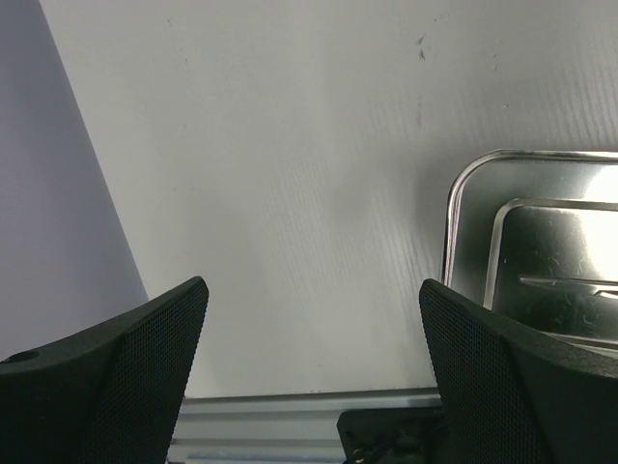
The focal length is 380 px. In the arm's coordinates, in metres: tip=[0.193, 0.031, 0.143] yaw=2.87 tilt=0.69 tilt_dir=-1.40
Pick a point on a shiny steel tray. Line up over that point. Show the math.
Shiny steel tray: at (531, 253)
Spot straight below the gripper: (376, 221)
Error right in the image ≈ 0.103 m
Error up in the image ≈ -0.014 m
Image right, in the arm's axes = (cos(yaw), sin(yaw)) = (cos(2.87), sin(2.87)) = (-0.963, 0.268)
Image up, in the arm's axes = (-sin(yaw), cos(yaw)) = (-0.268, -0.963)
Move = error right * image right + error up * image up = 0.103 * (-0.963, 0.268) + (-0.014) * (-0.268, -0.963) = (-0.095, 0.041) m
Target = tip + move = (0.193, 0.031) + (-0.095, 0.041) = (0.098, 0.072) m
Distance to move = sqrt((-0.095)^2 + 0.041^2) = 0.103 m
Lined up to begin with (within 0.02 m)? 0.103 >= 0.02, so no
